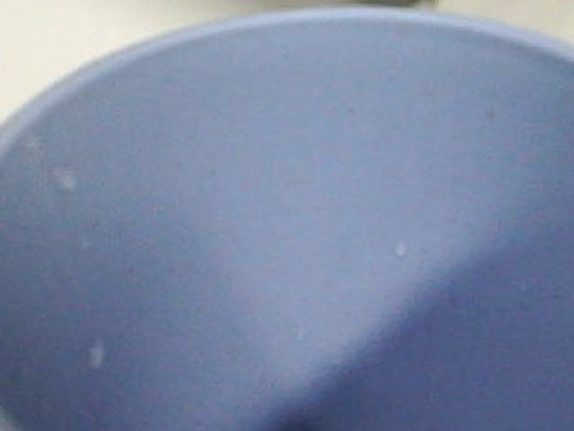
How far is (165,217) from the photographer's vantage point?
0.129 meters

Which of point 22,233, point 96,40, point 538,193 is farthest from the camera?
point 96,40

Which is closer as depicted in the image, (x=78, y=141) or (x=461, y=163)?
(x=78, y=141)

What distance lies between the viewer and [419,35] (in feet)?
0.420

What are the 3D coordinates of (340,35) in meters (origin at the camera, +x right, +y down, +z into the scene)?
(0.008, -0.027, 0.129)

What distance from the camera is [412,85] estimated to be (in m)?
0.132

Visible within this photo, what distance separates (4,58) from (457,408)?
345 millimetres

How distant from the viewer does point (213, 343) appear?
14.2 cm

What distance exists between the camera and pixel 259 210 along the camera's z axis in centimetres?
13.9

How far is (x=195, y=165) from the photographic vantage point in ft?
0.427

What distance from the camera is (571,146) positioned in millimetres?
121

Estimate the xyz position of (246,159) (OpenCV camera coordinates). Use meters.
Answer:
(-0.006, -0.009, 0.135)

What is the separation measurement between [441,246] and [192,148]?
0.043 metres

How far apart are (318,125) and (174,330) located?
0.038 metres

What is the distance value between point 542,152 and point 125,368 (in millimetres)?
67

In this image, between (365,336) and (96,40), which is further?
(96,40)

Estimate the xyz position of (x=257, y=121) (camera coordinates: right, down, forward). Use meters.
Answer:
(-0.004, -0.014, 0.133)

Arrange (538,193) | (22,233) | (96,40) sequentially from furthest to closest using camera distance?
(96,40) → (538,193) → (22,233)

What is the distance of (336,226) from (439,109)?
0.026 m

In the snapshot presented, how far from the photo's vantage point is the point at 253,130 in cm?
13.3

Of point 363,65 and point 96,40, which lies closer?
point 363,65

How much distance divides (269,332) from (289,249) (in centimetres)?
1.5

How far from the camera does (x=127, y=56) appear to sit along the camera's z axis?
0.384 feet
